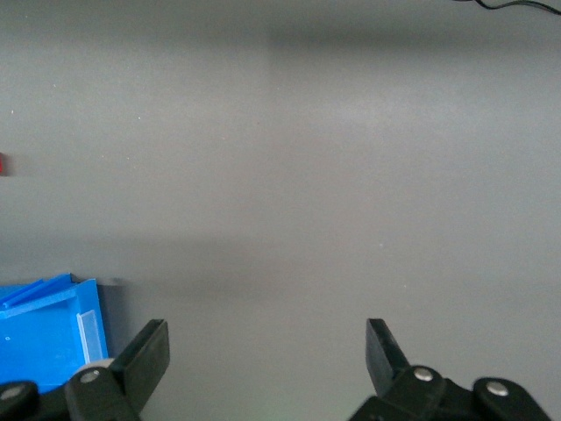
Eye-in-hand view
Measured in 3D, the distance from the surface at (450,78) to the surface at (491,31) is 0.088 metres.
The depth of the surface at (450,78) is 0.525 metres.
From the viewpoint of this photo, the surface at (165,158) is 0.570 metres away.
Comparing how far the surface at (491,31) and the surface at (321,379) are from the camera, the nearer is the surface at (491,31).
